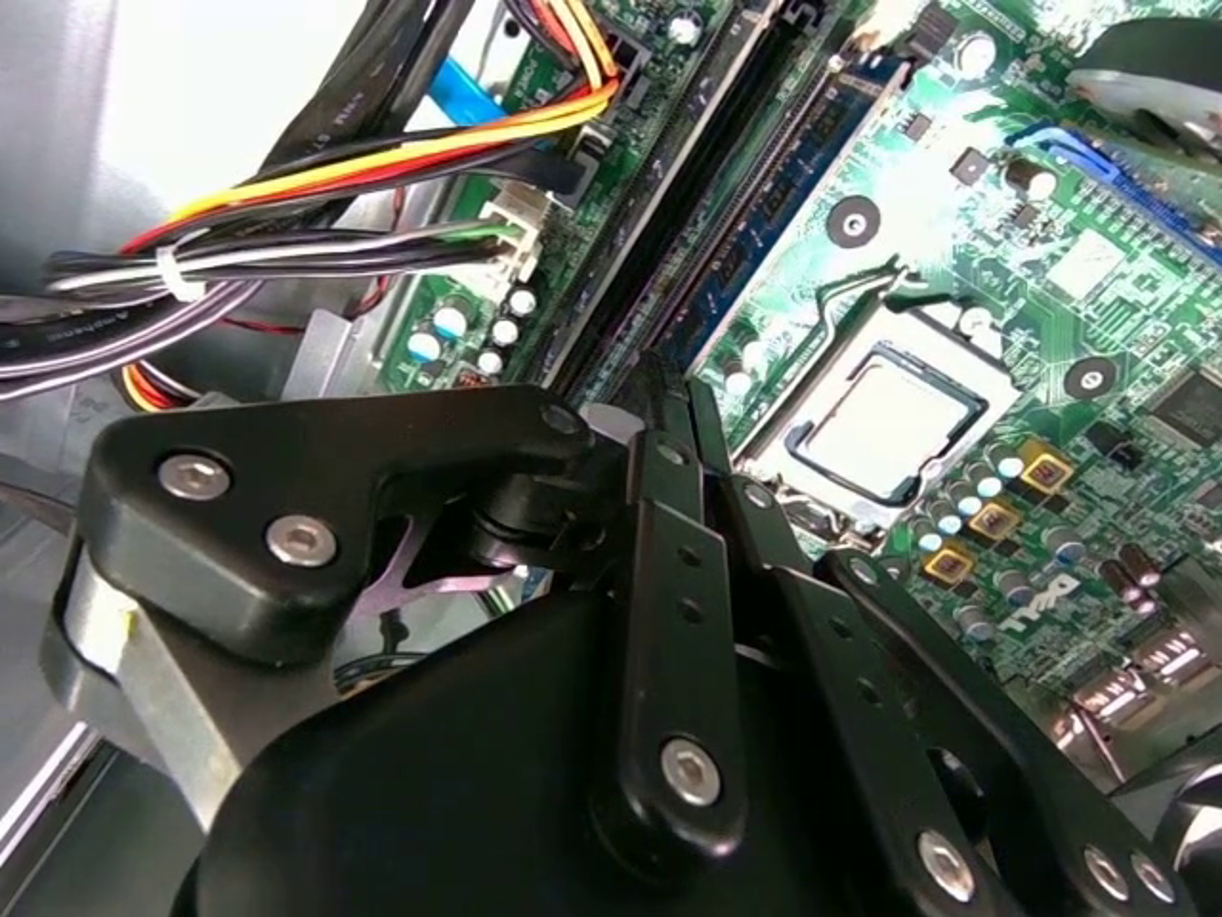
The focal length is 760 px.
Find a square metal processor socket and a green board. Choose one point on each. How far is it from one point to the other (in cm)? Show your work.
Square metal processor socket: pixel (898, 396), depth ≈ 18.9 cm
Green board: pixel (1083, 281), depth ≈ 17.5 cm
Offset in the image plane ≈ 4.7 cm
Depth offset = 18.9 - 17.5 = 1.4 cm
Total distance = √(offset in the image plane² + depth offset²) = √(4.7² + 1.4²) = 4.9 cm
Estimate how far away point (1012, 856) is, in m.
0.085
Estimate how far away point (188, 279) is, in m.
0.126
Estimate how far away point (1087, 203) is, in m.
0.167
